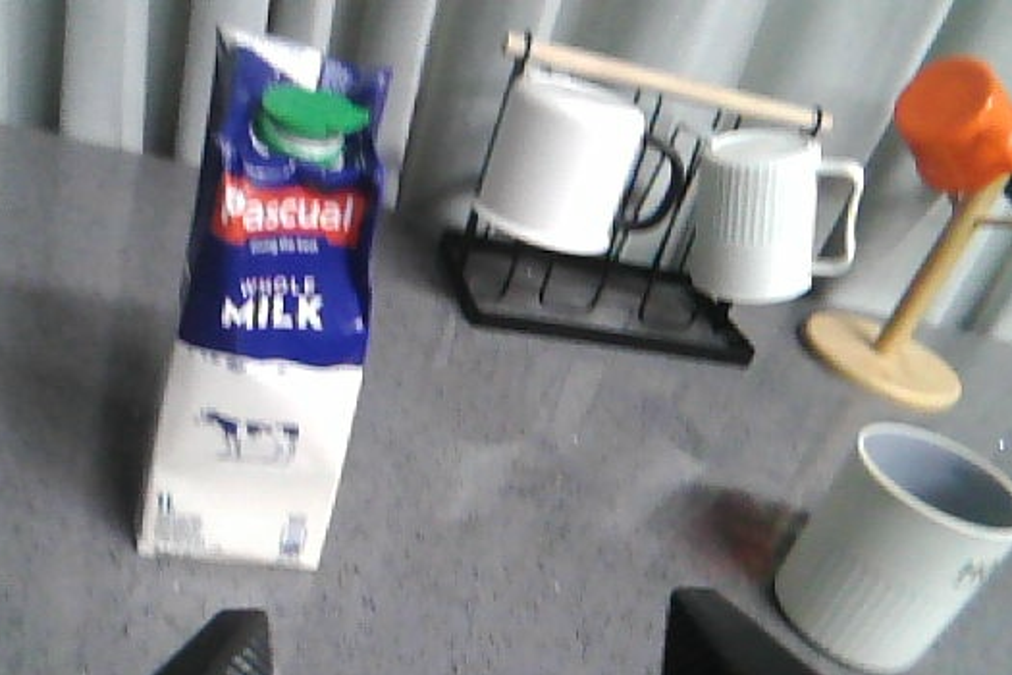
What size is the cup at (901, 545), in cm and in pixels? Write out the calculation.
Actual size ≈ 12.1 cm
Opposite edges: (830, 652), (965, 450)
Size in the image = √((965 − 830)² + (652 − 450)²) = 243 px
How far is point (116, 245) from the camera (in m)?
0.595
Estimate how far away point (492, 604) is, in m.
0.424
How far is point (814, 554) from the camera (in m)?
0.457
